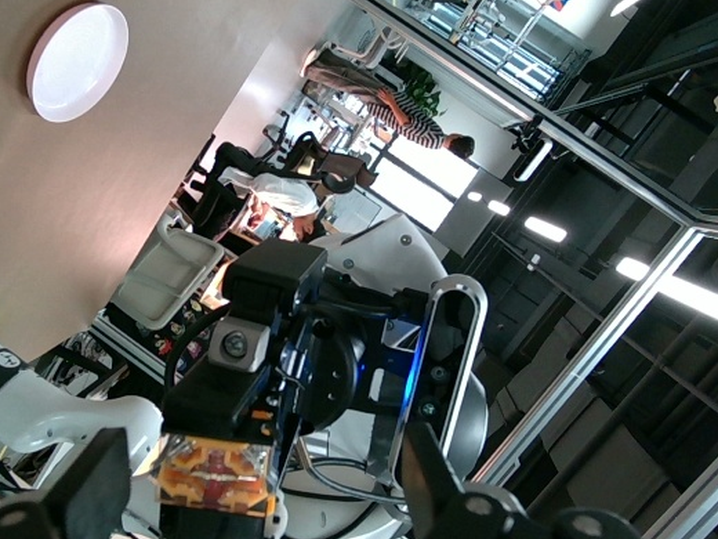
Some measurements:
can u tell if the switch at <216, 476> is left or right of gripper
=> Left
